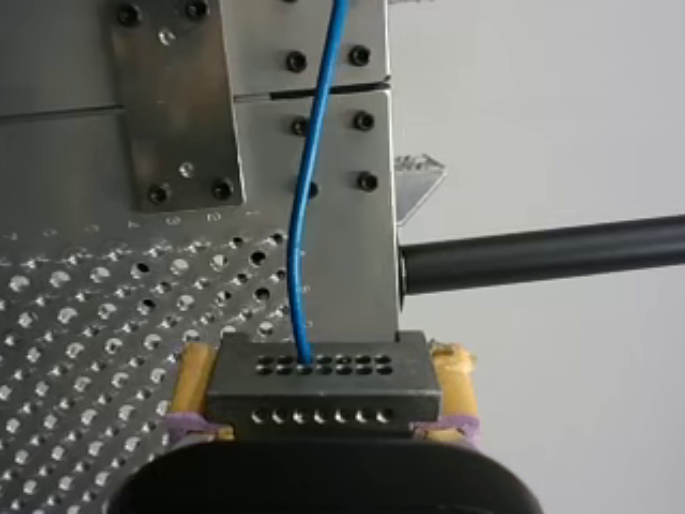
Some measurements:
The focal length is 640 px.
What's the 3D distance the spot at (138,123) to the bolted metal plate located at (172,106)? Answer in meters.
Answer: 0.018 metres.
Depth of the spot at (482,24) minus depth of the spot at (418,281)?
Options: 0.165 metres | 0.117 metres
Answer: 0.165 metres
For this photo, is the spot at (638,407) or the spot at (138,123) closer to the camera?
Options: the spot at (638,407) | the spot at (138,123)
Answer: the spot at (138,123)
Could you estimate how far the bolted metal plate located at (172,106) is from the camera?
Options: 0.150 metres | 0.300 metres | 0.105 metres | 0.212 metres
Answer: 0.300 metres
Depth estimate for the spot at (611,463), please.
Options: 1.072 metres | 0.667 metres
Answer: 0.667 metres
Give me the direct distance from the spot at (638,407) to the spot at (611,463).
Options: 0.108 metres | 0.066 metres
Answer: 0.066 metres
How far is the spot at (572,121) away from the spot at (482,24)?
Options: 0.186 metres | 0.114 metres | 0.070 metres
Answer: 0.114 metres
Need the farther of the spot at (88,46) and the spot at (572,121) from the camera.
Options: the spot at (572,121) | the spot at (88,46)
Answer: the spot at (572,121)
